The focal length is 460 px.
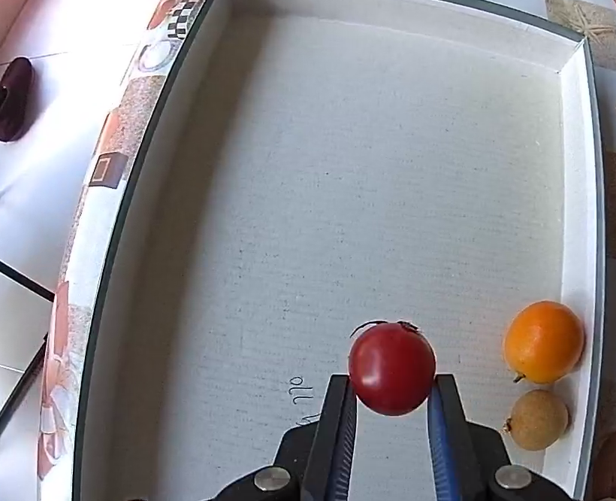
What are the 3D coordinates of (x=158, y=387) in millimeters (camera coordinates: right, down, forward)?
(-69, 60, 195)

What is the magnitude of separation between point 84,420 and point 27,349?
78.8 centimetres

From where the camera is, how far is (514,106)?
22.6 cm

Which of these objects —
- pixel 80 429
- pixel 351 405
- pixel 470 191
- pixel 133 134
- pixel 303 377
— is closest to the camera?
pixel 351 405

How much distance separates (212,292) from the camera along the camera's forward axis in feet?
0.672

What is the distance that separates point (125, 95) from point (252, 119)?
3.29 inches

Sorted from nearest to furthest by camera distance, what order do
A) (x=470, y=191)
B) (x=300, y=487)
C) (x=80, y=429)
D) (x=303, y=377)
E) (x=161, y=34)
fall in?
(x=300, y=487)
(x=80, y=429)
(x=303, y=377)
(x=470, y=191)
(x=161, y=34)

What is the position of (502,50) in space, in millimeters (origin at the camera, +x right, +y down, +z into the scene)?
(109, -119, 234)

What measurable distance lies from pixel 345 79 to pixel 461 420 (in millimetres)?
193

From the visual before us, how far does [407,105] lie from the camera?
0.746ft

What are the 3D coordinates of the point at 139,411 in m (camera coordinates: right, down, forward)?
(-0.079, 0.071, 0.192)

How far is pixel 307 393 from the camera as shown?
190 mm

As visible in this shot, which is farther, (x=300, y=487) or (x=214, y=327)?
(x=214, y=327)

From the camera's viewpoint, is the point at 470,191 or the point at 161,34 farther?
the point at 161,34

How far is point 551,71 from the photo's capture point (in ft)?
0.767

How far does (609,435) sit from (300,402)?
15.3cm

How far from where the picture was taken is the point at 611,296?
7.77 inches

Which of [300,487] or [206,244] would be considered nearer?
[300,487]

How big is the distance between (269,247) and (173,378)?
0.242 ft

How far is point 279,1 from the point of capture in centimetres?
24.0

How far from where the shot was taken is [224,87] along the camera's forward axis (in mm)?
236

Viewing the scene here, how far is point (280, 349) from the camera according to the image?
0.196 meters

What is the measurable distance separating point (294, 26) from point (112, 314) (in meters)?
0.183
